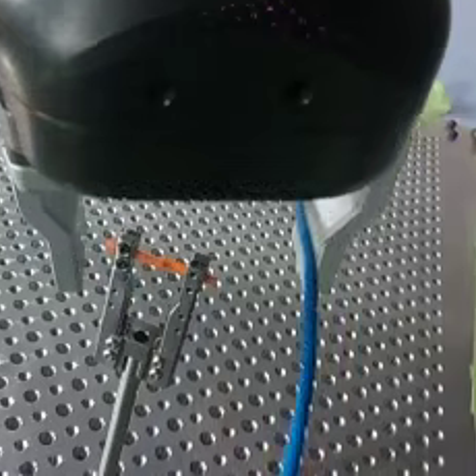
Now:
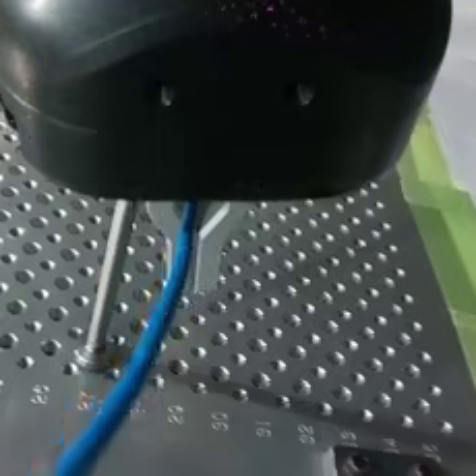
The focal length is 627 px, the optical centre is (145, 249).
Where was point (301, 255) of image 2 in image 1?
[336, 449]
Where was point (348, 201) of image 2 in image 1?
[406, 402]
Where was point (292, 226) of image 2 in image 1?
[337, 416]
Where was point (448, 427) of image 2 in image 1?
out of view
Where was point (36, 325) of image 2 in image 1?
[57, 460]
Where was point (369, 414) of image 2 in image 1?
out of view
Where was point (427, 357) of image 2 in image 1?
out of view
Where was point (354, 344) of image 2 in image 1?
out of view
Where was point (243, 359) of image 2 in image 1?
out of view
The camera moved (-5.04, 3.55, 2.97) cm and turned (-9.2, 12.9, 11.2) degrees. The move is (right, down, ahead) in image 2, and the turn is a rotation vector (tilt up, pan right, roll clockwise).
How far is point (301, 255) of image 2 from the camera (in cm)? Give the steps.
Match in image 1: (336, 449)
Lens distortion: small
With the camera's turn undone = (336, 449) rotated by (9.2, -12.9, -11.2) degrees = (209, 312)
Shift in x = 209 - 301 = -92 px
Pixels from centre = 209 - 145 = 64 px
Depth = (focal length * move right - pixels from centre * move ahead) / shift = (627 * (-5.04) - 64 * 2.97) / (-92) = (-3160.08 - 190.08) / (-92) = -3350.16 / (-92) = 36.4 cm
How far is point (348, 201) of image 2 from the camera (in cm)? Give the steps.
Match in image 1: (406, 402)
Lens distortion: small
With the camera's turn undone = (406, 402) rotated by (9.2, -12.9, -11.2) degrees = (262, 257)
Shift in x = 262 - 348 = -86 px
Pixels from centre = 262 - 145 = 117 px
Depth = (focal length * move right - pixels from centre * move ahead) / shift = (627 * (-5.04) - 117 * 2.97) / (-86) = (-3160.08 - 347.49) / (-86) = -3507.57 / (-86) = 40.8 cm
